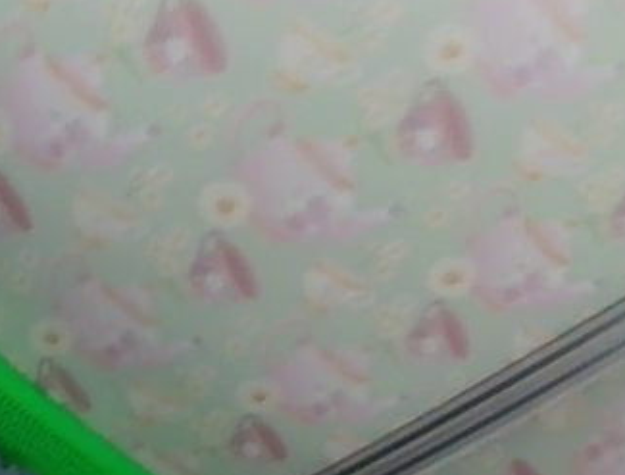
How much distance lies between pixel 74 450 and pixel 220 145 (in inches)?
12.27

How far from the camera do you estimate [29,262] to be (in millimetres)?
638

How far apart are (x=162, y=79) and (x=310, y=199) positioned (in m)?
0.145

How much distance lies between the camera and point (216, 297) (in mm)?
666

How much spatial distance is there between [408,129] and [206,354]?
26.7 centimetres

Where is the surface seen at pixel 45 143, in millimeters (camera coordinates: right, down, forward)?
(-202, -70, 580)

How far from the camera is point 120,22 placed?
0.533 metres

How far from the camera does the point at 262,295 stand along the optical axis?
0.666 metres

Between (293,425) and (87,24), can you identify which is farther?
(293,425)

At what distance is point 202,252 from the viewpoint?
2.101 ft

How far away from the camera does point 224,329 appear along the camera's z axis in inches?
27.01

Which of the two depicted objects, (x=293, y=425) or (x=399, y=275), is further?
(x=293, y=425)

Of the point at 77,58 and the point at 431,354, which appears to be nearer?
the point at 77,58

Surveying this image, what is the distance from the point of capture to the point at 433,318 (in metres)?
0.688

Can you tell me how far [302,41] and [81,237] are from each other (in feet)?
0.770

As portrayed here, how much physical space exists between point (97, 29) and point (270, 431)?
0.410 m

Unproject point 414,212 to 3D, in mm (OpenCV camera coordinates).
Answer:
(78, -19, 626)

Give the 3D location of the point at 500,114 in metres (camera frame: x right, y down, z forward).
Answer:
(0.137, -0.091, 0.582)

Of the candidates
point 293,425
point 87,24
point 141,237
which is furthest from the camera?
point 293,425

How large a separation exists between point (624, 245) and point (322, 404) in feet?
1.007

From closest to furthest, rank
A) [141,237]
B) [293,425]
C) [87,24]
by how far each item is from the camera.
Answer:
1. [87,24]
2. [141,237]
3. [293,425]

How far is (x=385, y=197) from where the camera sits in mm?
619

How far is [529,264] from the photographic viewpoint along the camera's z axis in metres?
0.660
